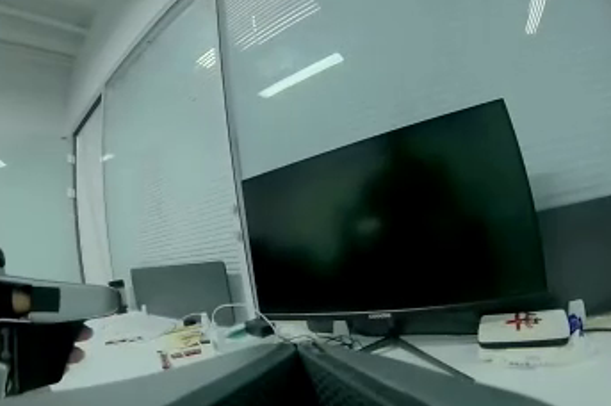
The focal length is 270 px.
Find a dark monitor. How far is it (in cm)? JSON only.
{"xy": [419, 216], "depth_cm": 47.1}
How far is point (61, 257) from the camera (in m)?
2.033
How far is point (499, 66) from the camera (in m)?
0.494
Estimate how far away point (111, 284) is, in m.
1.357
